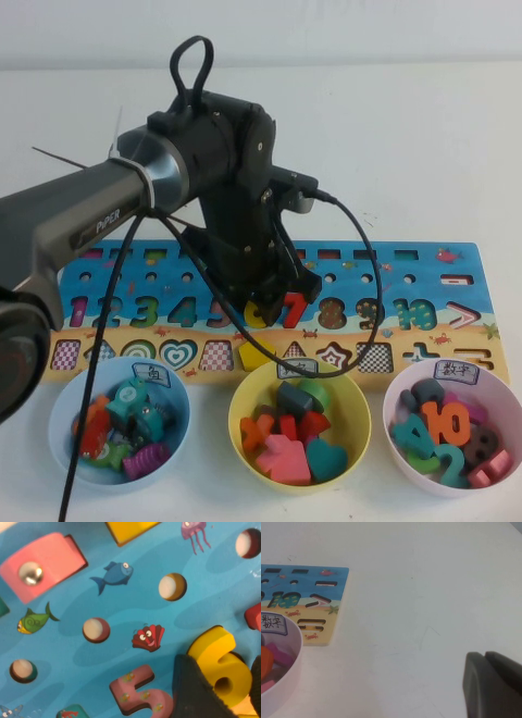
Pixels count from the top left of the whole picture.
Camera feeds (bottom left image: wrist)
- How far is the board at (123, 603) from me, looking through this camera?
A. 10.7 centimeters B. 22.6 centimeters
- A
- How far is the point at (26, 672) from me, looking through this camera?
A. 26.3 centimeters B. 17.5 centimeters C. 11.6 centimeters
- C
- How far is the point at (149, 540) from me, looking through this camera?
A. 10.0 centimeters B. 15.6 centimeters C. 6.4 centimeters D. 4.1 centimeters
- A
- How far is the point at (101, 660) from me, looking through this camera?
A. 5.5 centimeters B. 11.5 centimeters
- B
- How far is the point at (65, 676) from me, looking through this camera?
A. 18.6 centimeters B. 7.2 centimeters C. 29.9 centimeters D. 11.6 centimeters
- D
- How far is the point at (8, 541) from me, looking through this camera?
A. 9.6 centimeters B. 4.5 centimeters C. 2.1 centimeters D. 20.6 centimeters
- A
